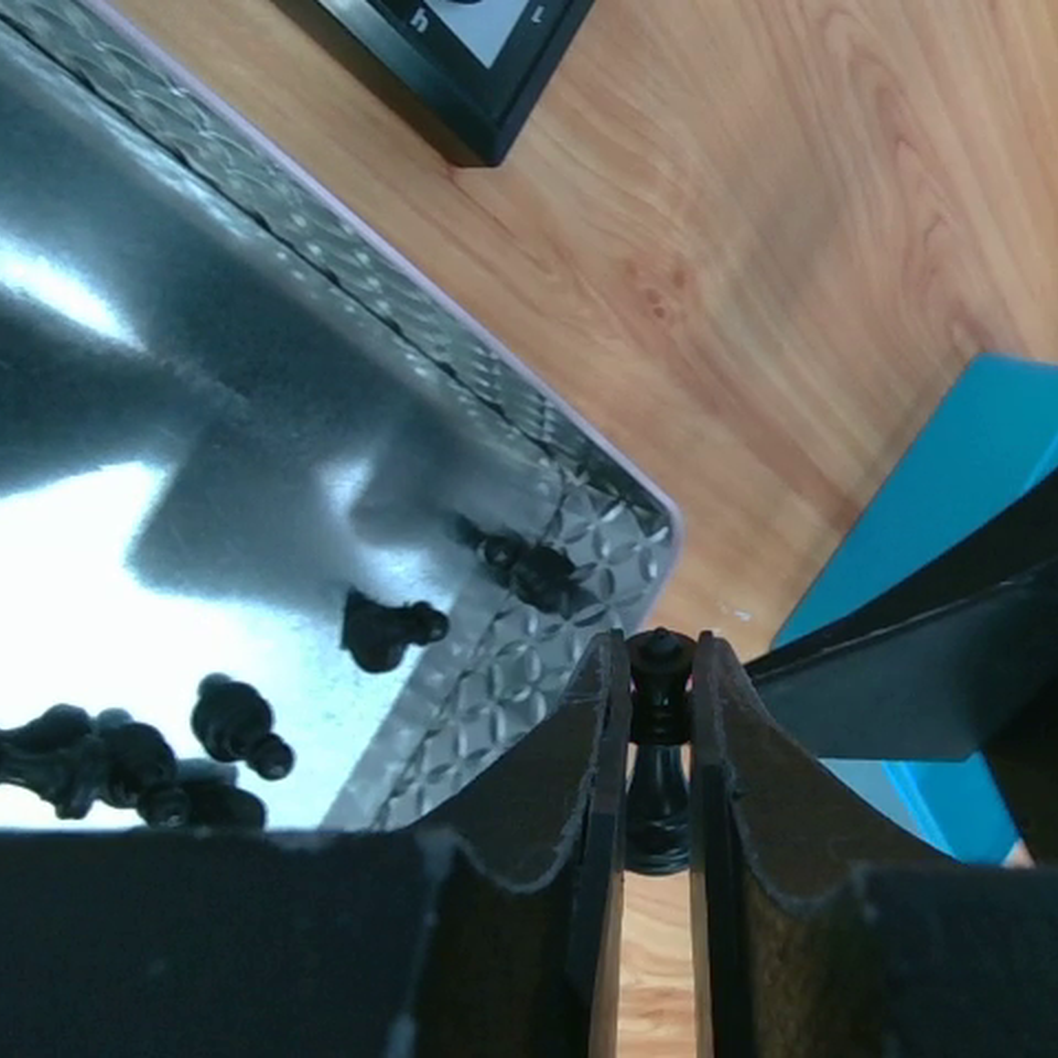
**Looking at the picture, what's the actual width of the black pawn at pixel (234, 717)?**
2.0 cm

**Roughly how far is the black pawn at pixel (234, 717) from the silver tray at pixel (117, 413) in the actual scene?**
6.9 cm

